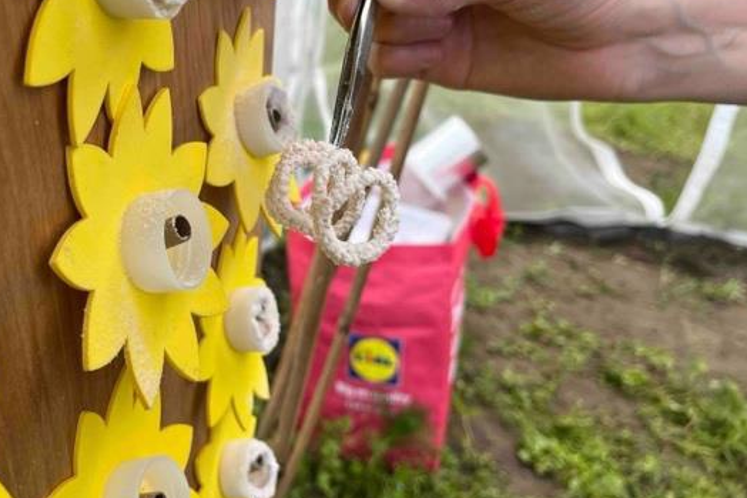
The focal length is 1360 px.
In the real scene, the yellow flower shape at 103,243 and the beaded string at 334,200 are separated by twelve centimetres, point to point.
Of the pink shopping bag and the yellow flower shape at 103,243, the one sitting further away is the pink shopping bag.
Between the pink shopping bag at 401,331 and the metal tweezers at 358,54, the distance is eighty-seven centimetres.
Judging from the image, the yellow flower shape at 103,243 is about fourteen centimetres long.
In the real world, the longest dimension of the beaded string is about seven centimetres.
